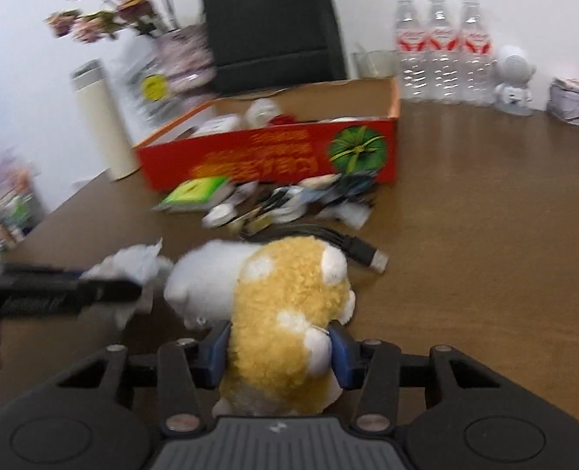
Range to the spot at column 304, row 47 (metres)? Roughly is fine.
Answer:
about 0.52 m
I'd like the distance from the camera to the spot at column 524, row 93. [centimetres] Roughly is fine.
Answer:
about 45 cm
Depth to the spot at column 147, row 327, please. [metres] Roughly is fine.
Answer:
about 0.22 m
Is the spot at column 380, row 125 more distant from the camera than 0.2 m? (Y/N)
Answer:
Y
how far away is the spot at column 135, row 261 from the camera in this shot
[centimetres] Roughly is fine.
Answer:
about 22 cm
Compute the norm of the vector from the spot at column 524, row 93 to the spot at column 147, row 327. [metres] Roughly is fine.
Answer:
about 0.70 m
